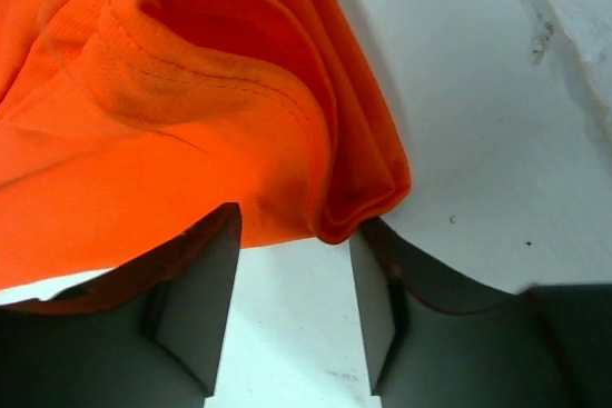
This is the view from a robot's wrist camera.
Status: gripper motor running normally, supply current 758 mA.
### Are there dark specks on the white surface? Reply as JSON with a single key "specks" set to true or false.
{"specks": true}

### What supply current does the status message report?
The status message reports a supply current of 758 mA.

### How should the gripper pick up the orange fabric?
Pinch a raised fold or the hem gently between the fingers and lift slowly so the cloth doesn't slip or snag.

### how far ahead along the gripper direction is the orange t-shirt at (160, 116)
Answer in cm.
Approx. 1.1 cm.

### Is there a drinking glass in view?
No, there is no drinking glass in view.

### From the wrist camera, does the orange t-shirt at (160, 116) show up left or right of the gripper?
Left.

